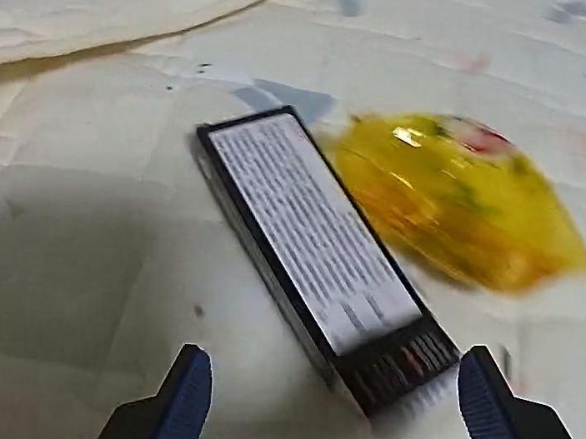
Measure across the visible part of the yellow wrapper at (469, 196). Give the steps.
True size ≈ 5.8 cm
Opposite edges: (432, 266), (502, 137)
Size in pixels = √((502 − 432)² + (266 − 137)²) = 147 px
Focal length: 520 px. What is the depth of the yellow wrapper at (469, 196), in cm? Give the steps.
Distance from the camera = focal length × true size ÷ size in pixels = 520 × 5.8 ÷ 147 = 20.5 cm
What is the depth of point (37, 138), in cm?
19.3
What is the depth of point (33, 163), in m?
0.186
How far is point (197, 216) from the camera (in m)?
0.192
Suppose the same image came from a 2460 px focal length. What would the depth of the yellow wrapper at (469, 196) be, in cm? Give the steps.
Distance from the camera = focal length × true size ÷ size in pixels = 2460 × 5.8 ÷ 147 = 97.1 cm
